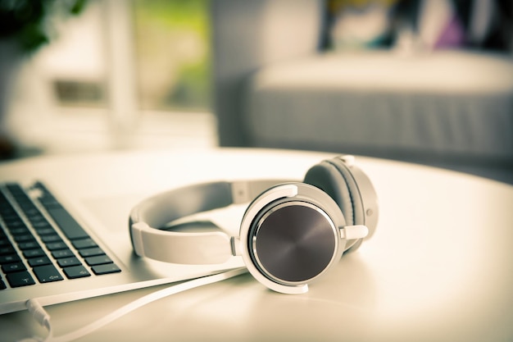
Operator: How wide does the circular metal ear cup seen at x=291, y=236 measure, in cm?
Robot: 7.4 centimeters
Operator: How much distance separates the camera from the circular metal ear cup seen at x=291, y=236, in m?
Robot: 0.610 meters
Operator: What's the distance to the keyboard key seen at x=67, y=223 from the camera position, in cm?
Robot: 75.2 centimeters
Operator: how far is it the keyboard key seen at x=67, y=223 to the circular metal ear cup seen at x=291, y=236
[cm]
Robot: 23.9 centimeters
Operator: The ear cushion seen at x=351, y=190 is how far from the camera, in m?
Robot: 0.657 meters
